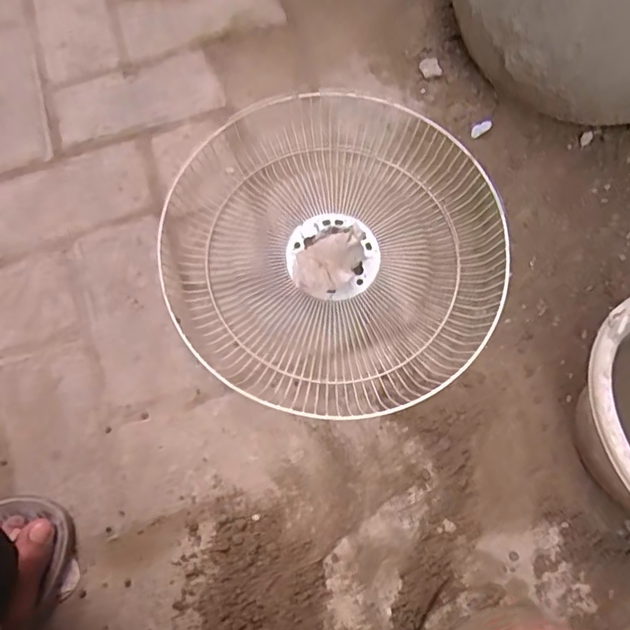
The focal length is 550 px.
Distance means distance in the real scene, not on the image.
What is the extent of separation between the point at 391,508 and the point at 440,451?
0.074 m

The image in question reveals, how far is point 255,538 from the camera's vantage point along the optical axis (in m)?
0.527

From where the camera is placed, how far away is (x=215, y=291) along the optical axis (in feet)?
1.936

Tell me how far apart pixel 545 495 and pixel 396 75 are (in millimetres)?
487

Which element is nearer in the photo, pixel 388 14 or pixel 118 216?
pixel 118 216

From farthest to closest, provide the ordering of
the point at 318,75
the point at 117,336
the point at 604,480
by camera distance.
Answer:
the point at 318,75
the point at 117,336
the point at 604,480

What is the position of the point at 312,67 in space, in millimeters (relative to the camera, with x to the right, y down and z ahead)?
(-3, -295, 661)

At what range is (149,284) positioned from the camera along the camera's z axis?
0.594m

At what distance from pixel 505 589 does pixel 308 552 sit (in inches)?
7.45

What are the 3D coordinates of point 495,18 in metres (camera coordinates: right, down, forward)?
(0.174, -0.287, 0.536)

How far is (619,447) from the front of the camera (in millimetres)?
409

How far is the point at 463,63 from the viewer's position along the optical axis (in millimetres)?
667

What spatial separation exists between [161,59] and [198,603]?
60.8 cm

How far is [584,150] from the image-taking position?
2.064ft

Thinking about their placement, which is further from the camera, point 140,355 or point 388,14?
point 388,14

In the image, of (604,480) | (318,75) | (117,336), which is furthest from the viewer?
(318,75)

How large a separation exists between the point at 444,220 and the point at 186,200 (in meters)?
0.286

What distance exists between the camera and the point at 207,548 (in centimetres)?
53.0

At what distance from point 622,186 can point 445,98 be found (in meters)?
0.224

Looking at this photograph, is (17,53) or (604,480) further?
(17,53)

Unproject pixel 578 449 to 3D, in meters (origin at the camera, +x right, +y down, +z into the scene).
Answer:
(0.259, 0.132, 0.546)

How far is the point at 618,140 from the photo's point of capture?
62.7 cm

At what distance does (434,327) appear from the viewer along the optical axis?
1.911ft
